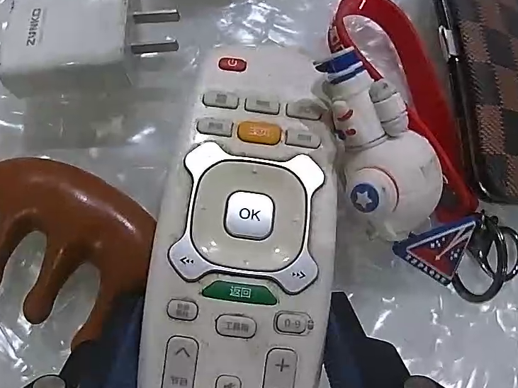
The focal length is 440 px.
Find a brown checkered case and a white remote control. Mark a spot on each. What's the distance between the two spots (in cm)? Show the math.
Brown checkered case: pixel (498, 70), depth ≈ 12.0 cm
White remote control: pixel (243, 282), depth ≈ 9.5 cm
Offset across the image ≈ 10.2 cm
Depth offset = 12.0 − 9.5 = 2.5 cm
Straight-line distance = √(offset across the image² + depth offset²) = √(10.2² + 2.5²) = 10.5 cm
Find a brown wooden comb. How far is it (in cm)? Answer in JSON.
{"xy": [37, 222], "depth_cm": 11.6}
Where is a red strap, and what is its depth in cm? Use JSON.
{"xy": [430, 95], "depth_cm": 13.0}
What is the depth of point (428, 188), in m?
0.101
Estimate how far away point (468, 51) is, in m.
0.119
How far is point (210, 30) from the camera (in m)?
0.151
